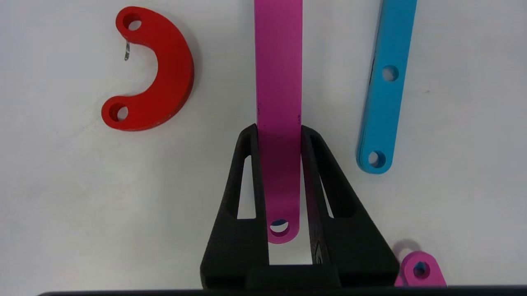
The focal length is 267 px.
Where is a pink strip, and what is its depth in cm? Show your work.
Pixel: (279, 83)
Endpoints: (257, 122), (301, 122)
Size in pixels = 301 - 257 = 44 px
Real size ≈ 1.9 cm
Distance = focal length × real size / size in pixels = 267 × 1.9 / 44 = 11.5 cm
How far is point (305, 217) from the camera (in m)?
0.150
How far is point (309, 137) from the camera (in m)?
0.116
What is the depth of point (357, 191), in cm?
15.4
